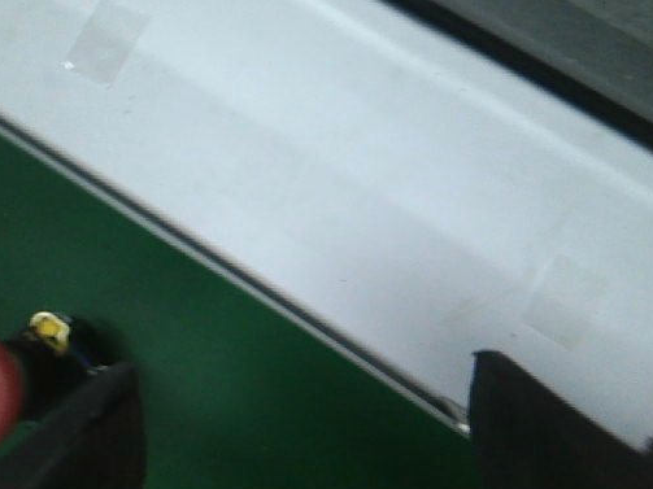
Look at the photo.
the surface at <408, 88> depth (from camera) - 335 mm
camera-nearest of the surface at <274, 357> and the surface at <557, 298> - The surface at <274, 357>
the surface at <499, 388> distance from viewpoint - 100 mm
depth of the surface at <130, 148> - 331 mm
